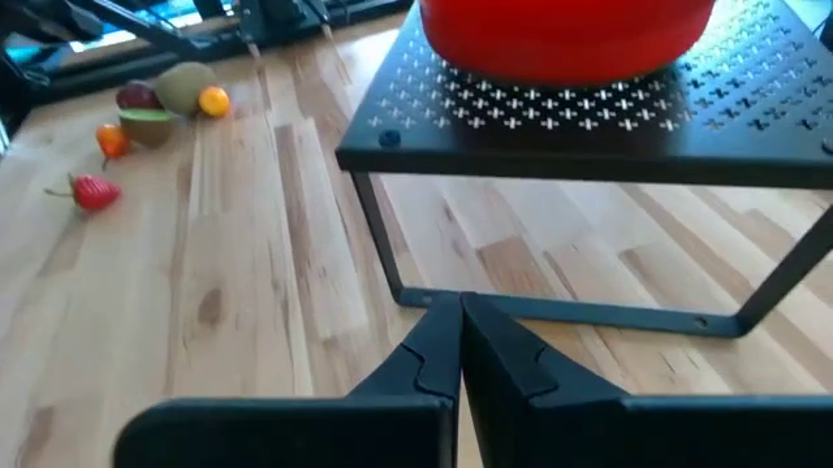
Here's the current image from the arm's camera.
Can you estimate how wide the fruit @ (180, 83) actually is (inches)? Answer: The width across the fruit @ (180, 83) works out to 1.7in.
How long is the fruit @ (180, 83) at its longest point (inches)? Answer: Measured end to end, the fruit @ (180, 83) is approximately 2.6in.
How far back from the lens is the red toy strawberry @ (96, 193) (inches)? Answer: The camera is separated from the red toy strawberry @ (96, 193) by 15.4in.
Depth reading at the fruit @ (180, 83) (inches)? Answer: The fruit @ (180, 83) has a depth from the camera of 18.8in.
